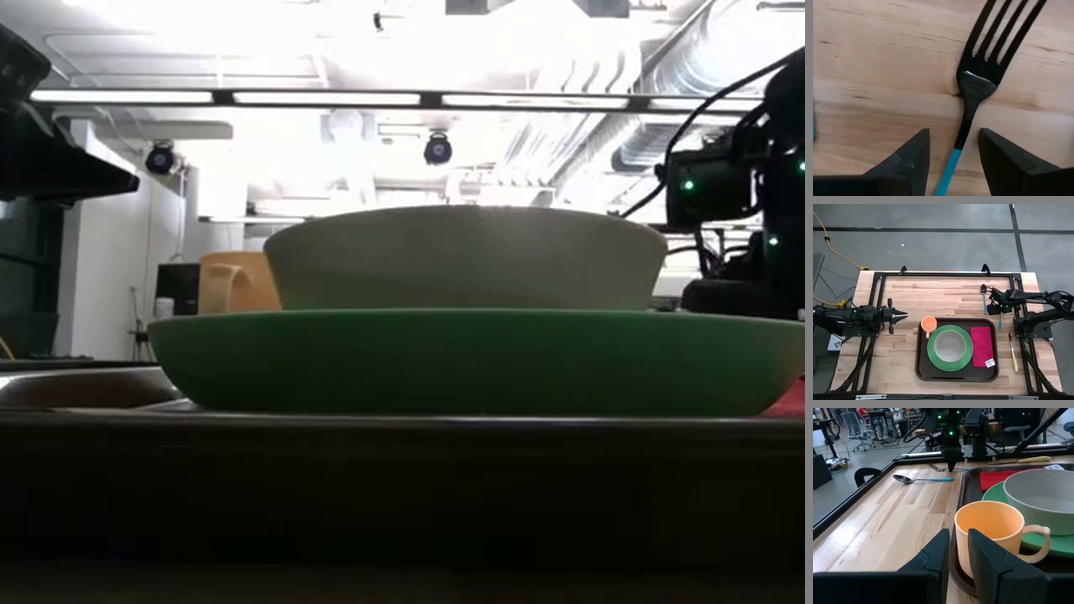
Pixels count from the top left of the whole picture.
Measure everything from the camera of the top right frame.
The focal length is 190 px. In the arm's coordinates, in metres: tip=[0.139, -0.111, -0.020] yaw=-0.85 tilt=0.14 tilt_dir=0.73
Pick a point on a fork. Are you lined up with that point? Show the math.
Fork: at (976, 86)
Spot straight below the gripper: (953, 133)
Error right in the image ≈ 0.012 m
Error up in the image ≈ 0.028 m
Image right, in the arm's axes = (cos(yaw), sin(yaw)) = (cos(-0.85), sin(-0.85)) = (0.660, -0.751)
Image up, in the arm's axes = (-sin(yaw), cos(yaw)) = (0.751, 0.660)
Move = error right × image right + error up × image up = 0.012 × (0.660, -0.751) + 0.028 × (0.751, 0.660) = (0.029, 0.009) m
New position = tip + move = (0.139, -0.111) + (0.029, 0.009) = (0.168, -0.102) m
Length of the move = √(0.029² + 0.009²) = 0.030 m
Lined up (within 0.02 m)? 0.030 ≥ 0.02, so no
